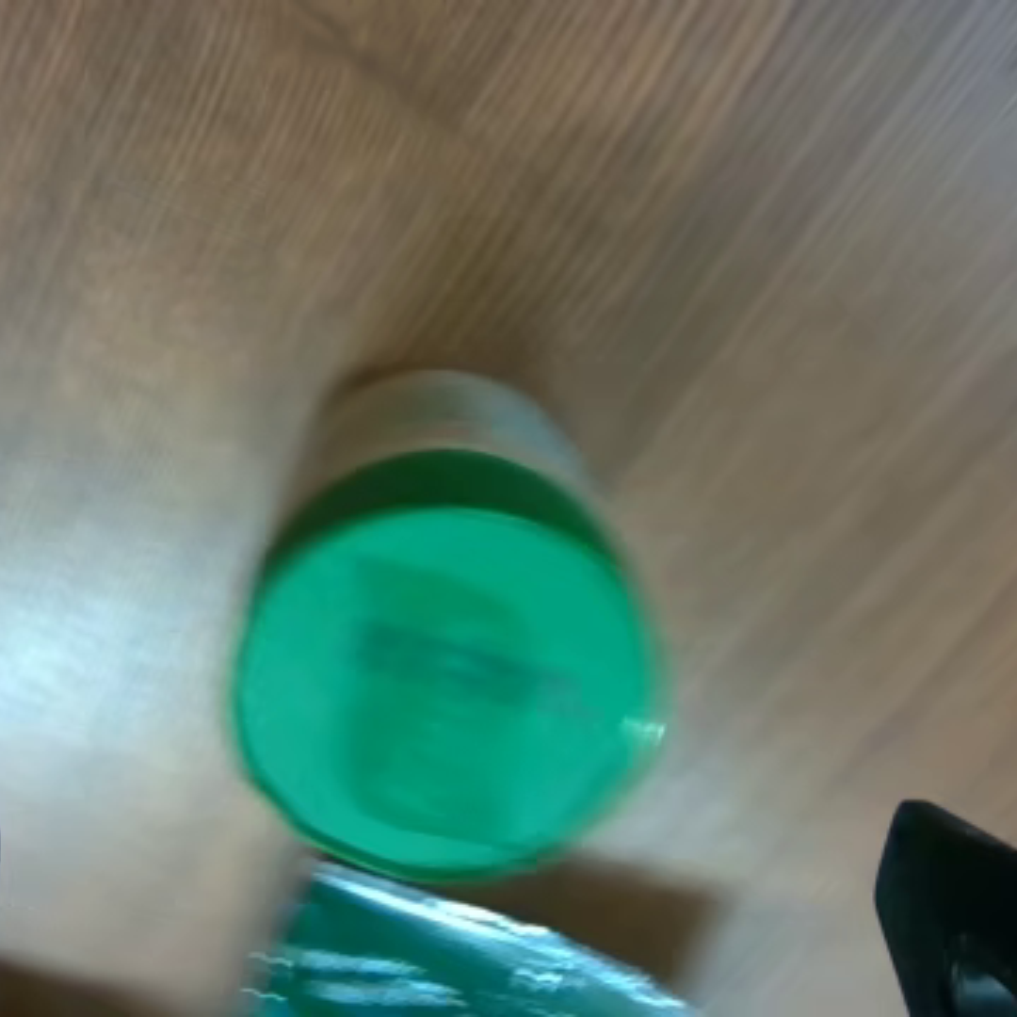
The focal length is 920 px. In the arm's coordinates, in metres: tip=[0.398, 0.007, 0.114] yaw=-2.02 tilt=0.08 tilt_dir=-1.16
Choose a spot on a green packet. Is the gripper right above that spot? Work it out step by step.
Green packet: at (394, 950)
Where the gripper would land: (425, 653)
Gap right in the image ≈ -0.007 m
Gap up in the image ≈ -0.146 m
Image right, in the arm's axes = (cos(yaw), sin(yaw)) = (cos(-2.02), sin(-2.02)) = (-0.434, -0.901)
Image up, in the arm's axes = (-sin(yaw), cos(yaw)) = (0.901, -0.434)
Move = gap right * image right + gap up * image up = -0.007 * (-0.434, -0.901) + (-0.146) * (0.901, -0.434) = (-0.129, 0.070) m
Target = tip + move = (0.398, 0.007) + (-0.129, 0.070) = (0.269, 0.077) m
Length of the move = sqrt((-0.129)^2 + 0.070^2) = 0.147 m
Lined up (within 0.02 m)? 0.147 >= 0.02, so no
